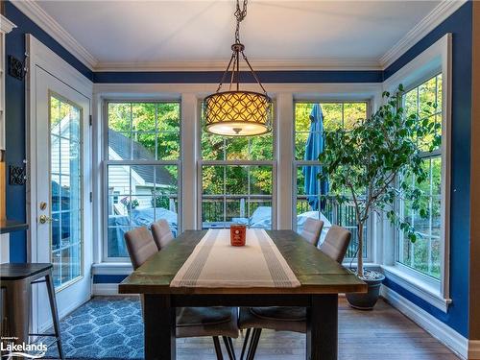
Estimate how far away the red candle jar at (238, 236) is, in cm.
198.2
